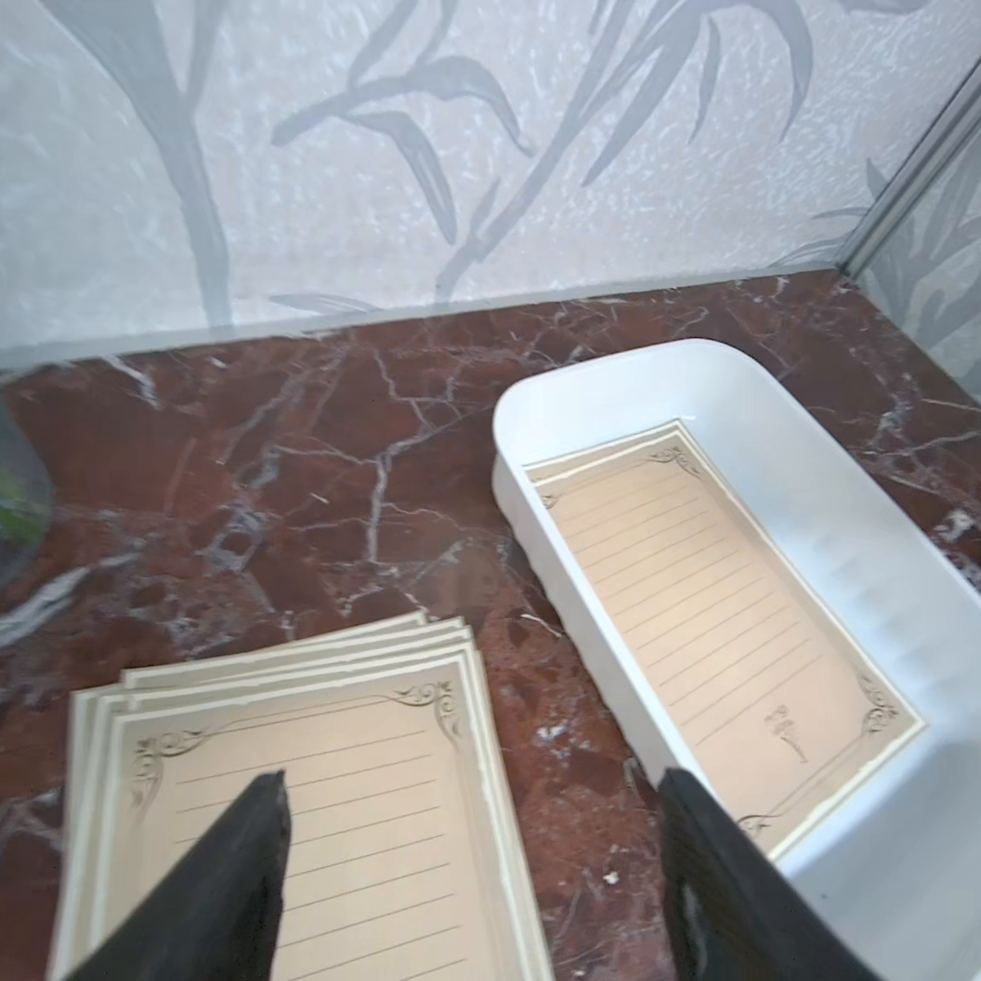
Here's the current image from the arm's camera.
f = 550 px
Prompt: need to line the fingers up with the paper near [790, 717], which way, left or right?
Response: right

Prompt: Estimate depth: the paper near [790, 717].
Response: 35.0 cm

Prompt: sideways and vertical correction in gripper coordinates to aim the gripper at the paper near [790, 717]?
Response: right by 20.2 cm / down by 19.2 cm

